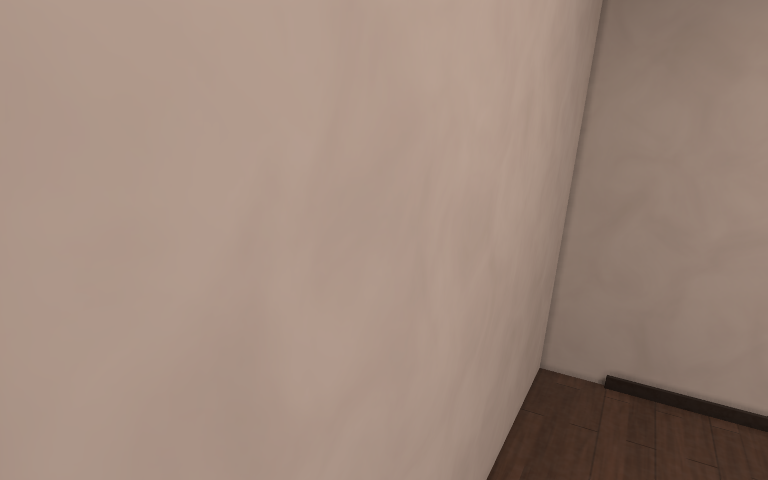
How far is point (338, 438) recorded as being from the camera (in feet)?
3.161

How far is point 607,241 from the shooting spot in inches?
132.67

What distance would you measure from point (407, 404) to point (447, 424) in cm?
44.0

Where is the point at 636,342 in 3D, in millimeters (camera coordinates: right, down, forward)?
(1509, 613, 3403)

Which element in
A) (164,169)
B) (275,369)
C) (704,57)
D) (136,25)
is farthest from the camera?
(704,57)

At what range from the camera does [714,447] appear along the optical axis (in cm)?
295.0

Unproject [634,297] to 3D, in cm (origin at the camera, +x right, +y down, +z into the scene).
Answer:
(147.9, 34.0, 336.2)

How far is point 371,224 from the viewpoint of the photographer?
0.926 m

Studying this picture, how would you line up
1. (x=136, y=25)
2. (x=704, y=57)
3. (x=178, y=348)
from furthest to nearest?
(x=704, y=57) > (x=178, y=348) > (x=136, y=25)

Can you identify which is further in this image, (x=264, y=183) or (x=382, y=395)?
(x=382, y=395)

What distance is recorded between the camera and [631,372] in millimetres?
3446

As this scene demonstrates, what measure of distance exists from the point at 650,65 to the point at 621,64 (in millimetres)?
148

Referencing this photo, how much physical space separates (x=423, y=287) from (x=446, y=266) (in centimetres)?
14.8

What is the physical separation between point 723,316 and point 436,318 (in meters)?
2.552

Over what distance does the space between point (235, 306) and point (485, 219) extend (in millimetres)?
1094

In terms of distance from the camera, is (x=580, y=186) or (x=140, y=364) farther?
(x=580, y=186)

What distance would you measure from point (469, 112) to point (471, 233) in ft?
1.143

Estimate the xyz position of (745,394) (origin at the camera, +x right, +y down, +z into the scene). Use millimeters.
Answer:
(2035, 870, 3205)

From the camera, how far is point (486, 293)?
1816 millimetres

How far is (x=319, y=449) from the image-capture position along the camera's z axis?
904 millimetres

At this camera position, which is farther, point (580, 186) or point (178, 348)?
point (580, 186)

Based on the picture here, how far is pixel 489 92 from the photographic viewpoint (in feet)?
4.652

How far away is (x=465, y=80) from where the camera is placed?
1.229 m
